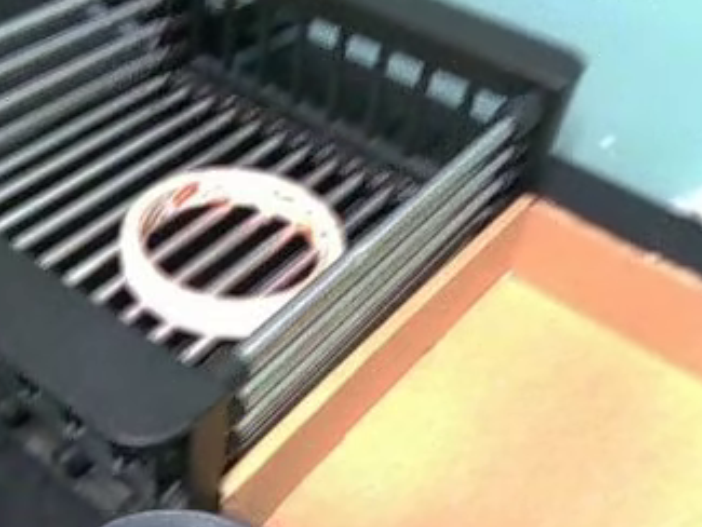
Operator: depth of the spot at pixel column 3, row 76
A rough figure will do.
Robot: About 14 inches
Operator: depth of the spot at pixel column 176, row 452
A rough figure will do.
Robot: About 9 inches
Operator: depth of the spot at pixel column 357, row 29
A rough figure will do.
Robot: About 16 inches
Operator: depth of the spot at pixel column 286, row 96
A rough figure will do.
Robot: About 18 inches
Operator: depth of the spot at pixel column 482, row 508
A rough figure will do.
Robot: About 12 inches
